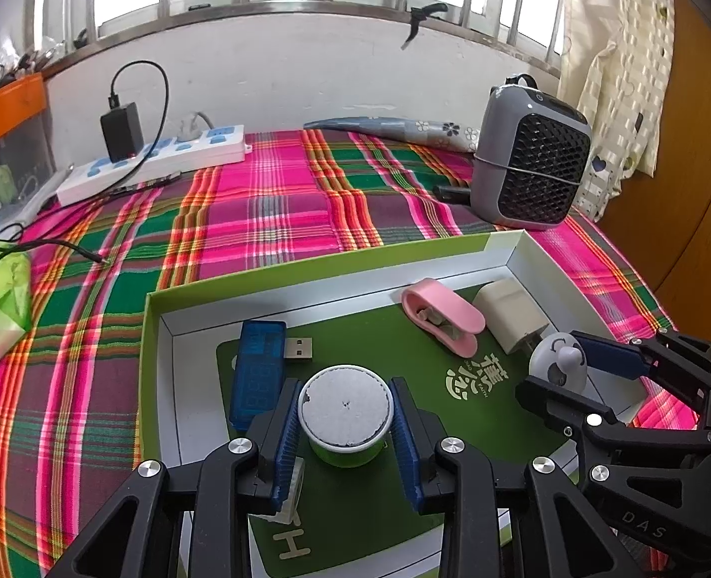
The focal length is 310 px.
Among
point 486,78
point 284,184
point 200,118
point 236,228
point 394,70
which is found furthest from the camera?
point 486,78

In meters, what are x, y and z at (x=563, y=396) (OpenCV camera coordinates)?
(0.093, 0.046, 0.108)

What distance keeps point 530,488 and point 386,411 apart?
0.186ft

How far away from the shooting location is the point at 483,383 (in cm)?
14.8

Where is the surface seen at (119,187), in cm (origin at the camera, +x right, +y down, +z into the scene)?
(-26.6, -12.2, 26.2)

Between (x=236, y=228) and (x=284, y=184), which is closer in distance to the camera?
(x=236, y=228)

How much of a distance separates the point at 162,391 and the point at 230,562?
9.9 centimetres

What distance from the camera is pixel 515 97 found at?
0.598 ft

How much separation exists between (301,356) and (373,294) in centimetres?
5.9

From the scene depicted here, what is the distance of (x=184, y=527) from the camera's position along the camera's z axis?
0.258 ft

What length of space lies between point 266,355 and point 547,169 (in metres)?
0.258

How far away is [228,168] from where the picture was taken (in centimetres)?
29.1

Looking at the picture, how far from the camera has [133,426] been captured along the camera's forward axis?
0.110 m

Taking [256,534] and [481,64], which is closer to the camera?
[256,534]

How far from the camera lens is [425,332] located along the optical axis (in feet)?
0.548

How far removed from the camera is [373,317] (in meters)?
0.171

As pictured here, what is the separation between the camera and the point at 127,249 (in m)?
0.192

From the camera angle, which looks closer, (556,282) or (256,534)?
(256,534)

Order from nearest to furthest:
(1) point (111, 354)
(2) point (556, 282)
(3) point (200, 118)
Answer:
(1) point (111, 354) < (2) point (556, 282) < (3) point (200, 118)

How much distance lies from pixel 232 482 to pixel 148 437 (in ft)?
0.173

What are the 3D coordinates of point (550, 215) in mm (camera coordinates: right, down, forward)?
(184, -72, 244)

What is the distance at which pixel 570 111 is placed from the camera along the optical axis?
7.26 inches

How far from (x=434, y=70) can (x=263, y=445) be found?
653 mm
